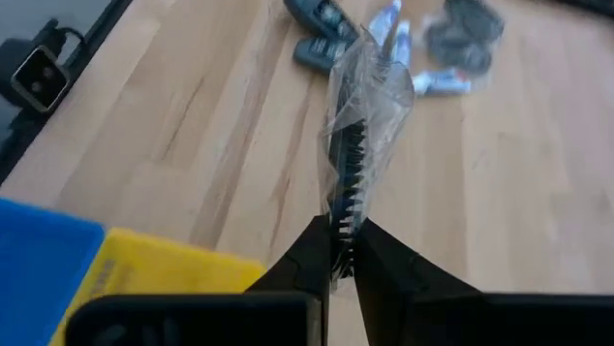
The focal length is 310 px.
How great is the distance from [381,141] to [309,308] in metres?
0.070

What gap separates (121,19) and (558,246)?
0.539 m

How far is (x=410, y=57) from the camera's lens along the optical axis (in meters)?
0.399

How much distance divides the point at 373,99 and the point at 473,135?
1.075 feet

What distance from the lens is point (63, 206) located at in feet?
0.854

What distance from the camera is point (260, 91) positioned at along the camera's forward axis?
347 millimetres

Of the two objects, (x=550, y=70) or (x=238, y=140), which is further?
(x=550, y=70)

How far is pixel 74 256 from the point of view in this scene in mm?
242

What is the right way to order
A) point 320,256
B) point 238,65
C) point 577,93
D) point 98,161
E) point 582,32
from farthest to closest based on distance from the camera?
point 582,32 > point 577,93 > point 238,65 > point 98,161 > point 320,256

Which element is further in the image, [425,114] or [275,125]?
[425,114]

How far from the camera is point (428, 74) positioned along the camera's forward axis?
387 mm

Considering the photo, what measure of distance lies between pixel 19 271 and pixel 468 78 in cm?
50.5

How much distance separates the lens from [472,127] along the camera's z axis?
380mm

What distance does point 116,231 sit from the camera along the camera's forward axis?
206 millimetres

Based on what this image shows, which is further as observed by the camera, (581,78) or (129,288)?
(581,78)

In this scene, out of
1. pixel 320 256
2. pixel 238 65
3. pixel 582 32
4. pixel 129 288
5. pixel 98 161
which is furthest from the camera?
pixel 582 32

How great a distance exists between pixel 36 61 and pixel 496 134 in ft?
1.564

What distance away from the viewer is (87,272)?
19.3 centimetres

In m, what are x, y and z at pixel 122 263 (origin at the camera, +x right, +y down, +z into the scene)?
(-0.131, 0.064, 0.221)

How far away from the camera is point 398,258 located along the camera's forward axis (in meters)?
0.072

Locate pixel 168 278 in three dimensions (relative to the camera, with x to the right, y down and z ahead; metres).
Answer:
(-0.108, 0.082, 0.244)

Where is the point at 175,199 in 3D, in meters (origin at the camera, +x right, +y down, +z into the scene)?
(-0.117, 0.023, 0.280)

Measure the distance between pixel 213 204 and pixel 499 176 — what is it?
0.312m
